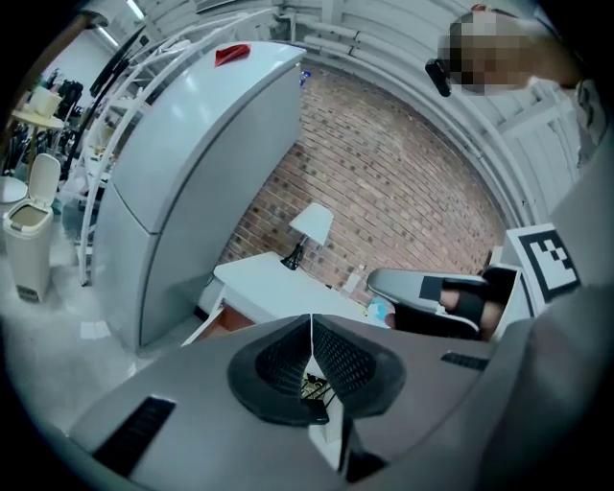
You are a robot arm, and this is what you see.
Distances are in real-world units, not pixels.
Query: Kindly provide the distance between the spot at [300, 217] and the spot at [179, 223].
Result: Approx. 0.53 meters.
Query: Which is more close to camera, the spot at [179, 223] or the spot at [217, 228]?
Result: The spot at [179, 223].
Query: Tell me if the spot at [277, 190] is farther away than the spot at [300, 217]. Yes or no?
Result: Yes.
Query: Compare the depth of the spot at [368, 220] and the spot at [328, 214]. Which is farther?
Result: The spot at [368, 220].
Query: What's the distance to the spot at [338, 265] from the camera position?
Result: Approx. 0.93 meters.
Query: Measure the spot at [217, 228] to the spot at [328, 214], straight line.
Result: Approx. 0.58 meters.
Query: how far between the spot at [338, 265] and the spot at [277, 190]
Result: Approx. 0.63 meters.
